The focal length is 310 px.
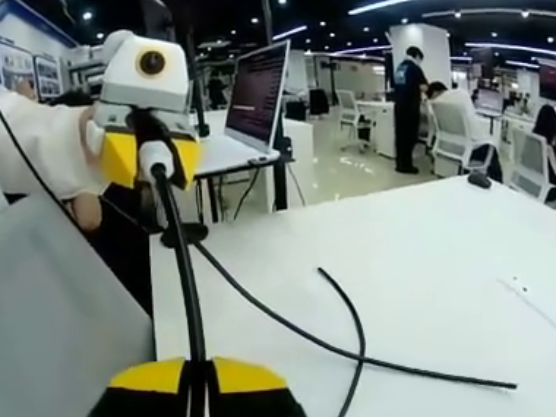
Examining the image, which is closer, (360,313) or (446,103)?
(360,313)

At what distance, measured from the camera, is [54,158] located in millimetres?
278

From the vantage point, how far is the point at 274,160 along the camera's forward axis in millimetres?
653

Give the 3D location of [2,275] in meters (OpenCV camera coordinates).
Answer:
(-0.232, 0.057, 0.180)

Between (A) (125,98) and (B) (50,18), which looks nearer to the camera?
(A) (125,98)

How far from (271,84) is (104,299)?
540mm

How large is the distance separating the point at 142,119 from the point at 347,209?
1.942ft

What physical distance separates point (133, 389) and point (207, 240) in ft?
1.831

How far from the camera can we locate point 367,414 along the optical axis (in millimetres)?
261

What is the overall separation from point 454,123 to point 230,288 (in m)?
2.656

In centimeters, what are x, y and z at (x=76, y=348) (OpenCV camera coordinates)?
(-19.0, 14.0, 23.1)

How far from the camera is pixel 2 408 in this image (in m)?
0.114

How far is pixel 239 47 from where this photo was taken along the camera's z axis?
14.423ft

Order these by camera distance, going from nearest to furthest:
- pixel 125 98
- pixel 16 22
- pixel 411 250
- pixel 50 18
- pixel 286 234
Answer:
1. pixel 125 98
2. pixel 411 250
3. pixel 286 234
4. pixel 16 22
5. pixel 50 18

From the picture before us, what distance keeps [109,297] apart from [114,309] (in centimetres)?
1.7

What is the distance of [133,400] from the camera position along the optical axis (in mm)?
69

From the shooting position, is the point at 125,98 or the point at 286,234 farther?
the point at 286,234

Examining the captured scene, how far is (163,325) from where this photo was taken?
387 millimetres

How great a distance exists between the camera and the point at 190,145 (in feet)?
0.781

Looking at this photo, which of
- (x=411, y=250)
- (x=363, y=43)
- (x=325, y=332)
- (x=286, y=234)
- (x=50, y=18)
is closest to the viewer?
(x=325, y=332)

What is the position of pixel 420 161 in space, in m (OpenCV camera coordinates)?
(1.949, -0.625, 3.806)

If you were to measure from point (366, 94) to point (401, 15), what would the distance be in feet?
6.274

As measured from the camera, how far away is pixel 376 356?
13.27 inches
